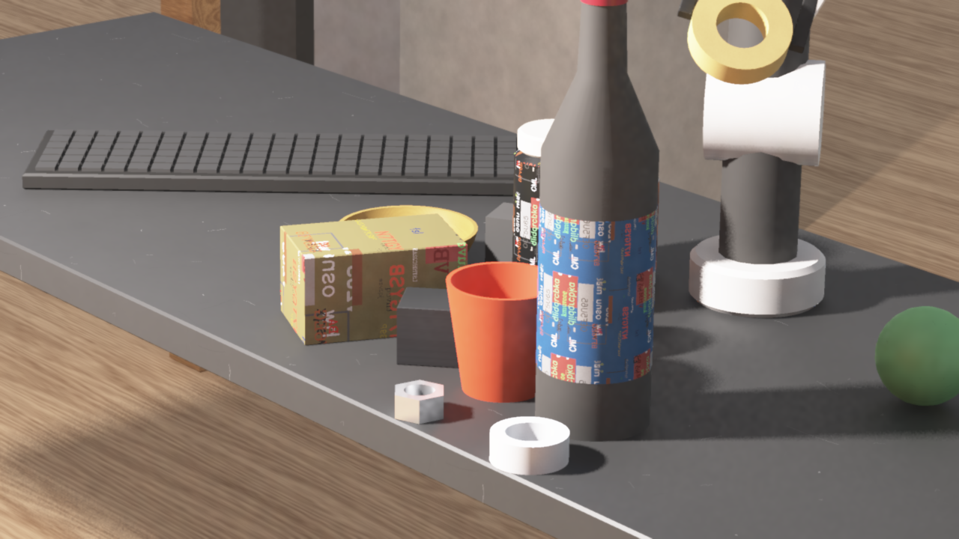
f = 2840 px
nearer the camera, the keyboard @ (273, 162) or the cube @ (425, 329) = the cube
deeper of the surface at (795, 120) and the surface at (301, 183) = the surface at (301, 183)
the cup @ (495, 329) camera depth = 1.88 m
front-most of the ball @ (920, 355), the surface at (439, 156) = the ball @ (920, 355)
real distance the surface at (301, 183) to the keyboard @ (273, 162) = 0.04 m
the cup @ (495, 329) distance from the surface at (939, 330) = 0.29 m
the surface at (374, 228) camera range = 2.04 m
